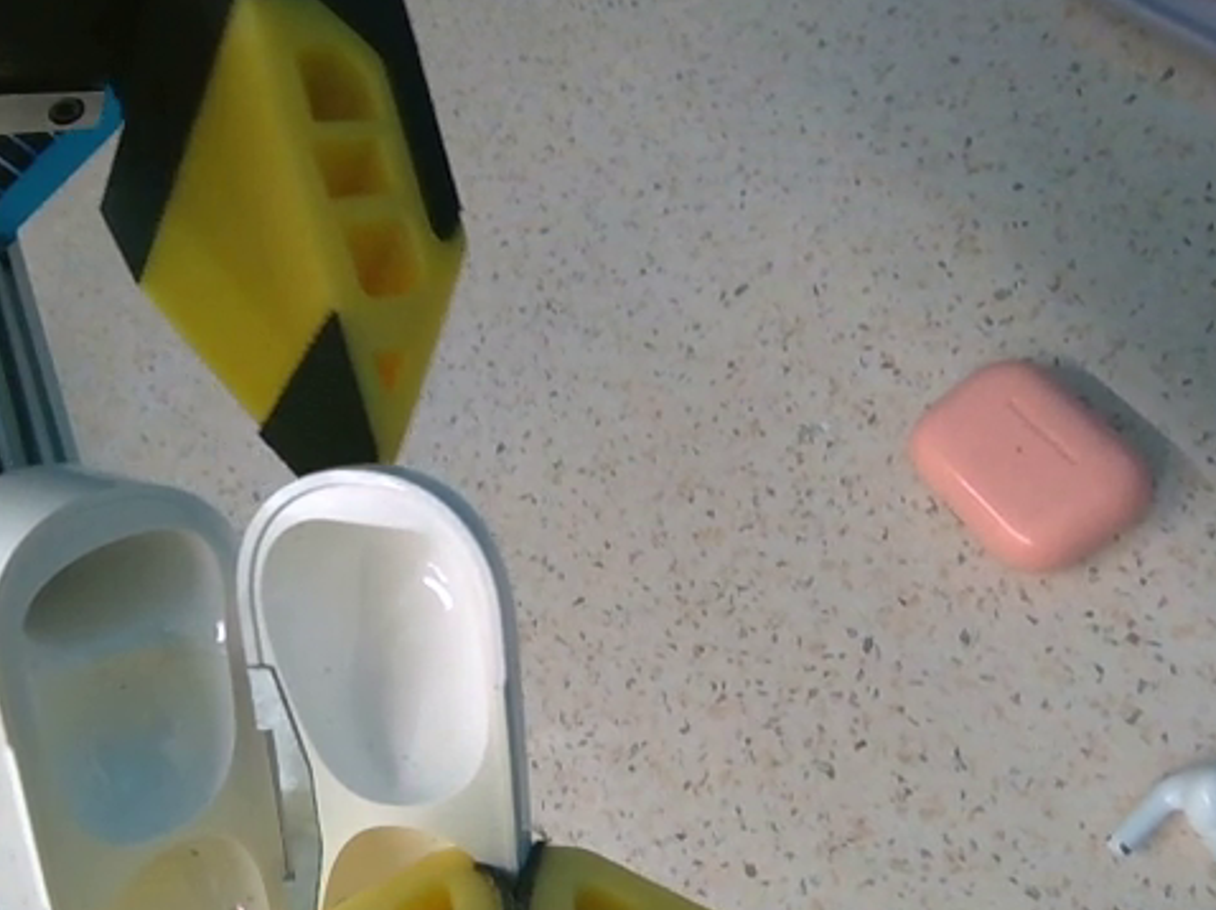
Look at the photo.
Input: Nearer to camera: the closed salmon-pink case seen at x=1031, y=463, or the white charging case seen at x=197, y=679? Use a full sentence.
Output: The nearer to the camera, of the closed salmon-pink case seen at x=1031, y=463 and the white charging case seen at x=197, y=679, is the white charging case.
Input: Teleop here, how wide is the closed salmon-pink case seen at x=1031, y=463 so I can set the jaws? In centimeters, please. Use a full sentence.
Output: The closed salmon-pink case seen at x=1031, y=463 is approximately 5.9 cm in width.
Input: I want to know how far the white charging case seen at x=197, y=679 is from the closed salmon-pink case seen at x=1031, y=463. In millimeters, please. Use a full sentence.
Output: The white charging case seen at x=197, y=679 and the closed salmon-pink case seen at x=1031, y=463 sit about 251 mm from each other.
